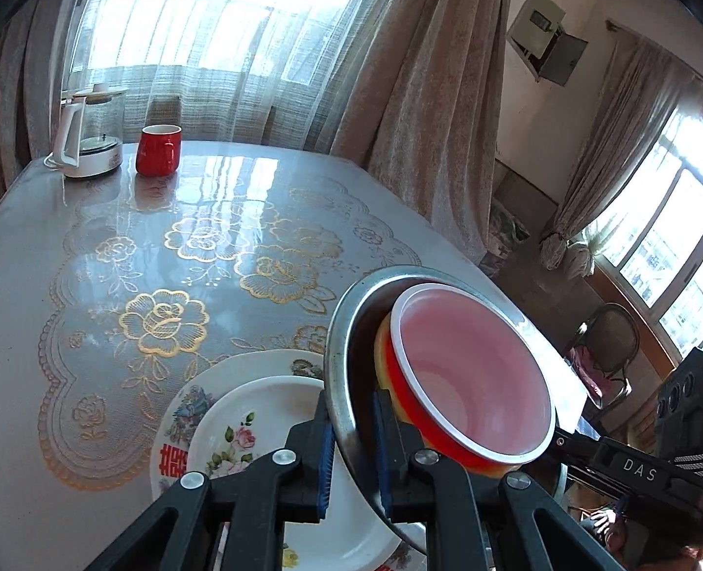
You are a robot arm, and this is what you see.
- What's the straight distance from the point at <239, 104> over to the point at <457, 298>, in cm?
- 102.0 centimetres.
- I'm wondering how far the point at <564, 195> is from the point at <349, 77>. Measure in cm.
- 174.7 centimetres.
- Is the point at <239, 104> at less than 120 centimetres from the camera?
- Yes.
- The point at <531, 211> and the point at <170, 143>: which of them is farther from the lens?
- The point at <531, 211>.
